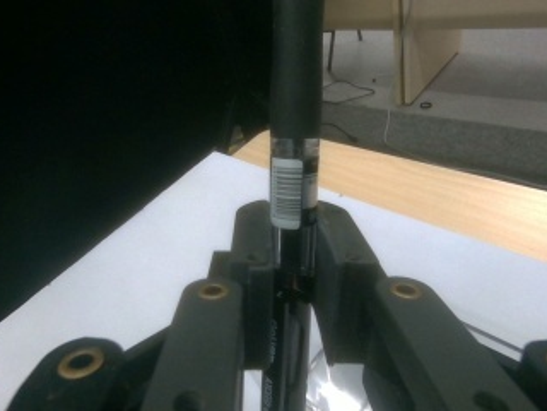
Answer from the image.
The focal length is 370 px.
What's the distance from my viewpoint to the black pen located at (296, 103), in mm? Reply in plain English. From the viewpoint of this photo, the black pen located at (296, 103) is 75 mm away.
How far is pixel (55, 331) from where the picture was taken, in mm? Reply in plain English. Seen from the camera, pixel (55, 331) lies at a depth of 325 mm.
Depth of pixel (429, 137) from the viewer, in mm? Reply in plain English. Pixel (429, 137) has a depth from the camera of 1497 mm.
